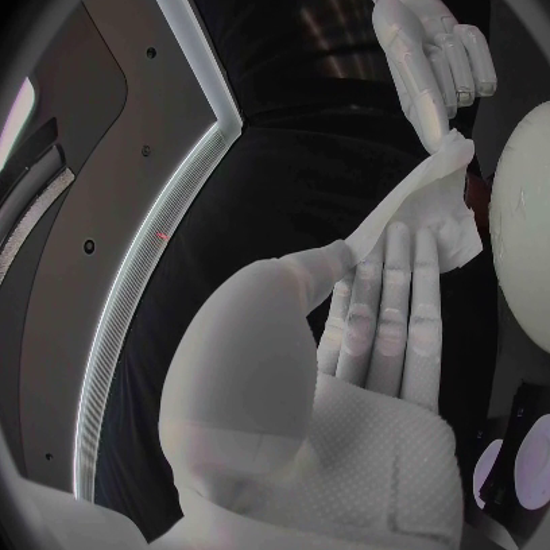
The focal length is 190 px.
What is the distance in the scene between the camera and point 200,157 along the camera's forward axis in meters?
1.305

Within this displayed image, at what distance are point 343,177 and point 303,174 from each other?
0.713 feet

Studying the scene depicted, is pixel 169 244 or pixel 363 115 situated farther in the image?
pixel 169 244

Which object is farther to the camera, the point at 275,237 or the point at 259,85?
the point at 259,85

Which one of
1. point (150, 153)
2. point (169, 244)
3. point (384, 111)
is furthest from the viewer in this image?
point (169, 244)

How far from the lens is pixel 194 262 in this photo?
3.488 ft

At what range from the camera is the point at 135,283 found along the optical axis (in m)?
1.209

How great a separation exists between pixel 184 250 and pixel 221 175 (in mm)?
527

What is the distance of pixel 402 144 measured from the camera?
71.7 centimetres

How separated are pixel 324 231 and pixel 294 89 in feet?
2.951

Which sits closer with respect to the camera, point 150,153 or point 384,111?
point 384,111

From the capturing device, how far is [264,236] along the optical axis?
888 mm

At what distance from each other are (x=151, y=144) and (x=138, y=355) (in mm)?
1153

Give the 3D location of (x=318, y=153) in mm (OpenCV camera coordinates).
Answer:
(239, -568, 951)

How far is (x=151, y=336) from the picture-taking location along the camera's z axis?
1.036 m

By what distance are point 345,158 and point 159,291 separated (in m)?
1.339

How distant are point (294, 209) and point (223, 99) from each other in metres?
1.112

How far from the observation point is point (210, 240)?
106.4 centimetres

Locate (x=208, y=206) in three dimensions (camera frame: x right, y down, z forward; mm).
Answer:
(-472, -383, 1219)

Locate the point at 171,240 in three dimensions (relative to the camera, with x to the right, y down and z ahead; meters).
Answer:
(-0.798, -0.217, 1.295)

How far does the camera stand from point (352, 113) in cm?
90.9

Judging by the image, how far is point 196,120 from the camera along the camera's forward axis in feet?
3.813

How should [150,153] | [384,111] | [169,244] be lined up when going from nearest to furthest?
[384,111] → [150,153] → [169,244]
